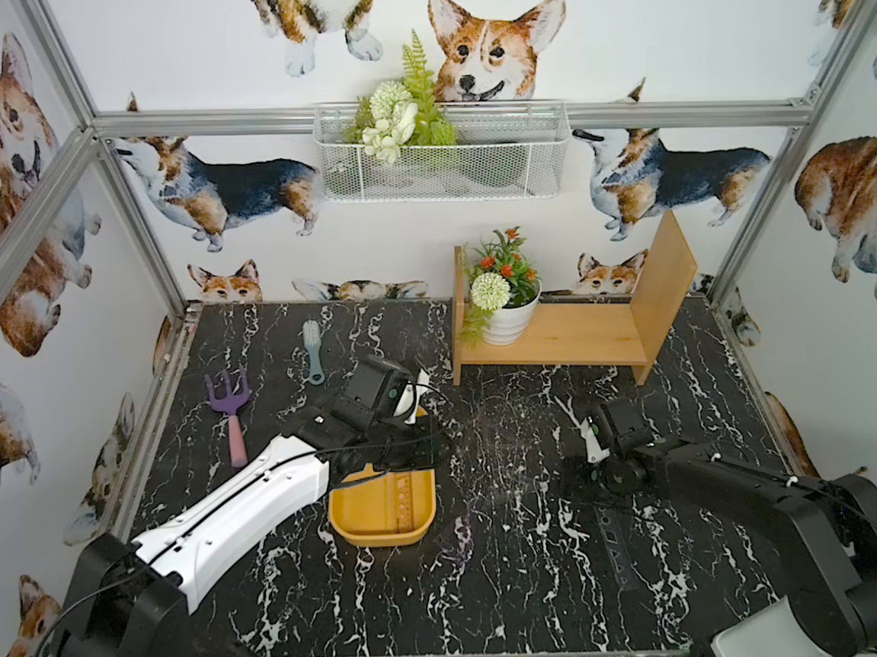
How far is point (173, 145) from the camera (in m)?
0.986
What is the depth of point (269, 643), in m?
0.810
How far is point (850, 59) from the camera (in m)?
0.867
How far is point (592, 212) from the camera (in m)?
1.121
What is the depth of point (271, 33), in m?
0.860
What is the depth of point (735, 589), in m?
0.851
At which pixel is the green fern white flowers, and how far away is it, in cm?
(397, 116), 80.2 cm
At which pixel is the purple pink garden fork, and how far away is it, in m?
(231, 399), 1.081 m
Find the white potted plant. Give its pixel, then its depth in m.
(509, 323), 0.988 m
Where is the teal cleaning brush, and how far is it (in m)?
(312, 331), 1.179 m
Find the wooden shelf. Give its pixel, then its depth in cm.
(561, 333), 107.9 cm
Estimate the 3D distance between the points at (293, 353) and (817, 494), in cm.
90.6
